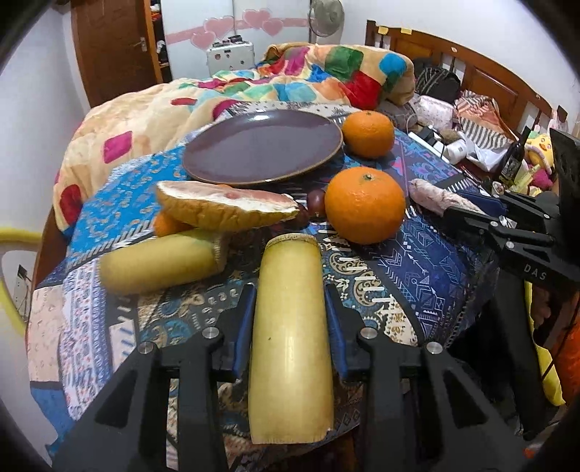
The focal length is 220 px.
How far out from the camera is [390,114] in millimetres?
637

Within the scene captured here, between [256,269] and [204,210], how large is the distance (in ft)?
0.19

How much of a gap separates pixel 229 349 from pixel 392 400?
58 mm

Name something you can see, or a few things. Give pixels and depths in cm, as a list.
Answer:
- dark small fruit (316, 202): 17.9 cm
- brown plate (263, 145): 25.7 cm
- worktop (428, 269): 14.5 cm
- pomelo wedge (225, 209): 12.8 cm

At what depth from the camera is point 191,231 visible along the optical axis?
0.14 meters

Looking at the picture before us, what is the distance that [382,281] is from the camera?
0.14 meters

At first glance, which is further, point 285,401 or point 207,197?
point 207,197

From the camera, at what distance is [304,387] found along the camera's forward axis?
0.07 meters

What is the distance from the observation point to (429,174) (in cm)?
23.1

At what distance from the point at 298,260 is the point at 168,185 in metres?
0.11

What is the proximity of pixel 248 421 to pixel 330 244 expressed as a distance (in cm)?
13.6

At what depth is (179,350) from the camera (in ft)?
0.22

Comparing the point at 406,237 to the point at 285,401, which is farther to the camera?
the point at 406,237

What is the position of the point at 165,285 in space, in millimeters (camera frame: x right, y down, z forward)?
(-90, 37, 138)

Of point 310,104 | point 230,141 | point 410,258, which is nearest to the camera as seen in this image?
point 410,258

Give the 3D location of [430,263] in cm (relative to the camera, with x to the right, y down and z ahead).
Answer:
(11.0, 2.3, 14.9)

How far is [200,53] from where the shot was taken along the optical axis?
4.262ft

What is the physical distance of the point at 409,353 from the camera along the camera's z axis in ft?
0.21
